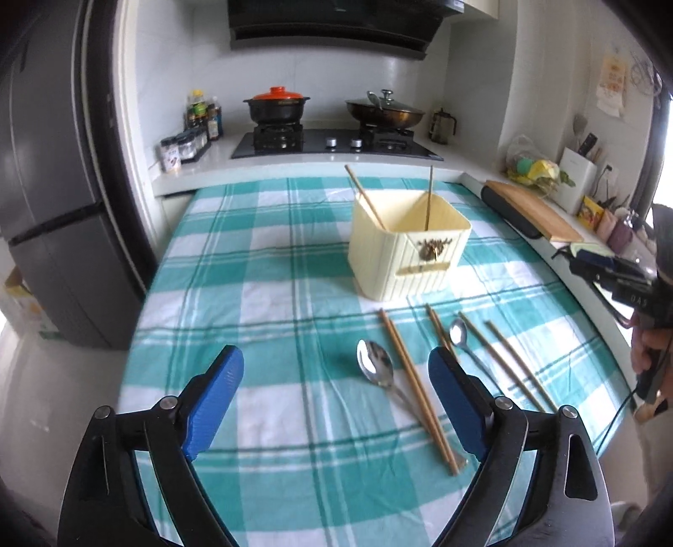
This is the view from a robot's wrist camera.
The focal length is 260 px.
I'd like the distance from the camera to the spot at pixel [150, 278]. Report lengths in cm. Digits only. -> 75.0
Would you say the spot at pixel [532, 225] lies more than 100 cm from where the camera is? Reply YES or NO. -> NO
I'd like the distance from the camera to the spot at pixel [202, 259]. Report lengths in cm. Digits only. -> 44.5
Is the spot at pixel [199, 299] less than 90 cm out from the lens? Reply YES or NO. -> YES
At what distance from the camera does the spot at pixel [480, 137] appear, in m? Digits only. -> 0.898
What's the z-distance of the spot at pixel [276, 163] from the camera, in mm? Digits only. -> 687
